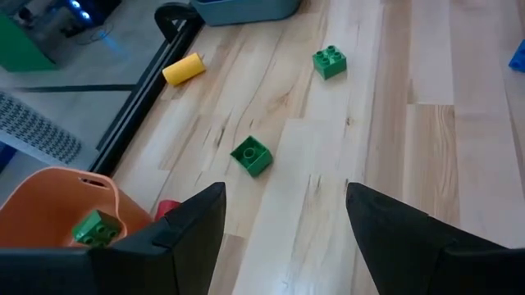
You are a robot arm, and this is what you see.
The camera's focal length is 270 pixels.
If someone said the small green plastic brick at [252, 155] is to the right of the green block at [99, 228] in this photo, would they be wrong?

no

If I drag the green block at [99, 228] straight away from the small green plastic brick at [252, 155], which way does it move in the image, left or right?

left

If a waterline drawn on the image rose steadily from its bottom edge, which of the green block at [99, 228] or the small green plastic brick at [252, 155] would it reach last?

the small green plastic brick

